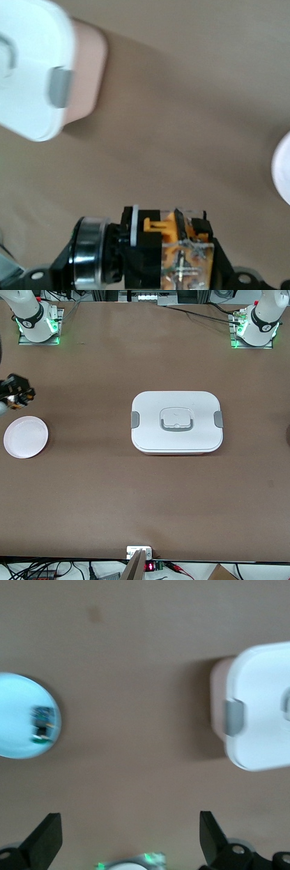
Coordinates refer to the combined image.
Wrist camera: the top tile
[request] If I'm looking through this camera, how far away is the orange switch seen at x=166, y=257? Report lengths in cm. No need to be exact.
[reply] Along the camera's viewing axis, the orange switch seen at x=166, y=257 is 12 cm out.
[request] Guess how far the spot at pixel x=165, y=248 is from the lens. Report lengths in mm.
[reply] The spot at pixel x=165, y=248 is at a depth of 119 mm.
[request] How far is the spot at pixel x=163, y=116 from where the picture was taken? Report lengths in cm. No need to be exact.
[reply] The spot at pixel x=163, y=116 appears at a camera distance of 55 cm.
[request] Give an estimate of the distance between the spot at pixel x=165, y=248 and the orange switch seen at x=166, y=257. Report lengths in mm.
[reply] The vector from the spot at pixel x=165, y=248 to the orange switch seen at x=166, y=257 has a length of 5 mm.
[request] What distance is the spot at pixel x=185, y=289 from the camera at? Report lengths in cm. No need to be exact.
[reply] The spot at pixel x=185, y=289 is at a depth of 12 cm.
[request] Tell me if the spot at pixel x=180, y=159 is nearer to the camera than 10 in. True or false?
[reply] False
